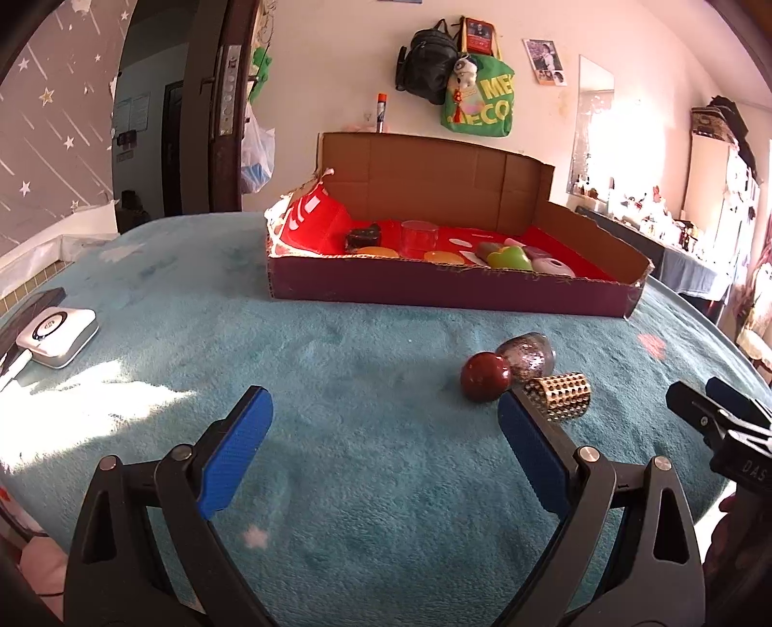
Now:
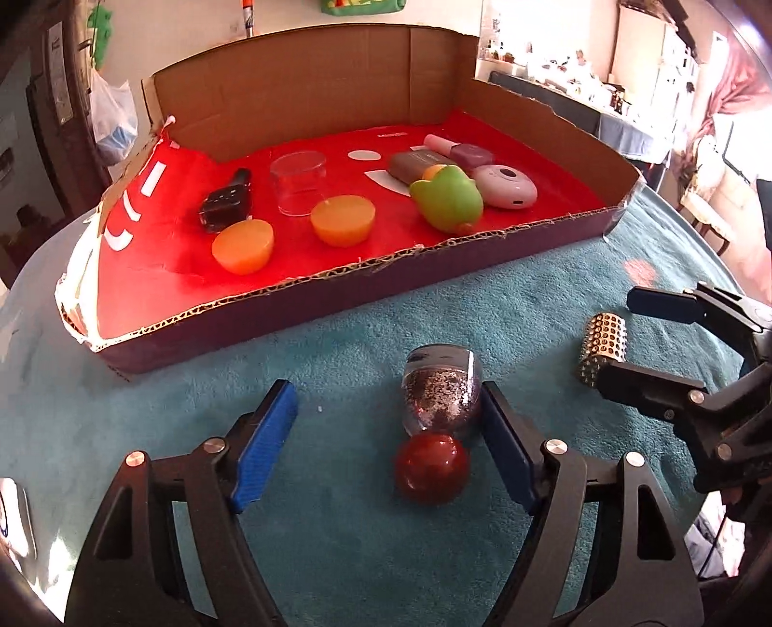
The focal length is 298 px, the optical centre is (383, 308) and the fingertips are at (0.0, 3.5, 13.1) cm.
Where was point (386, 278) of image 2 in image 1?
[464, 284]
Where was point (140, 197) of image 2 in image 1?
[304, 210]
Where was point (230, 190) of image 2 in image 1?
[369, 230]
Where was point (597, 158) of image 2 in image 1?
[622, 256]
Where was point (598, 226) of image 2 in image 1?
[618, 305]
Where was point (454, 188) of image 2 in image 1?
[514, 257]
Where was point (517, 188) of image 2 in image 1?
[559, 270]
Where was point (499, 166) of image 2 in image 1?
[551, 259]
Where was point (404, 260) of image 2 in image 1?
[476, 270]
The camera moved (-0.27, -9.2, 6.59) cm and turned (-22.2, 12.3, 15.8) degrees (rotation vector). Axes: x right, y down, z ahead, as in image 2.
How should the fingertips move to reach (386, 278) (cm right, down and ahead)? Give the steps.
Match in image 1: (464, 284)
Lens distortion: small
Without the rotation = (464, 284) rotated by (22.2, -12.3, -15.8) degrees = (377, 146)
Disparity in y = 146 − 278 = -132 px
Pixels from centre = 146 − 308 = -162 px
Depth = (focal length × move down − pixels from centre × move ahead) / disparity = (298 × (-9.2) − (-162) × 6.59) / (-132) = (-2741.6 − (-1067.58)) / (-132) = -1674.02 / (-132) = 12.7 cm
Right of the camera = (x − centre x) × depth / focal length = (386 − 383) × 12.7 / 298 = 0.1 cm
Down from the camera = (y − centre y) × depth / focal length = (278 − 308) × 12.7 / 298 = -1.3 cm
Offset = (right, down, depth) − fingertips = (0.1, -1.3, 12.7) − (0.0, 3.5, 13.1) = (0.1, -4.8, -0.4) cm
Between the fingers? no
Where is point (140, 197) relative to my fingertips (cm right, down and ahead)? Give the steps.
Match in image 1: (304, 210)
Lens distortion: too large to triangulate
Estimated depth ≈ 15.5 cm
Right of the camera ≈ -18.0 cm
Down from the camera ≈ -8.2 cm
Offset = (right, down, depth) − fingertips = (-18.0, -8.2, 15.5) − (0.0, 3.5, 13.1) = (-18.0, -11.7, 2.4) cm
Between the fingers? no
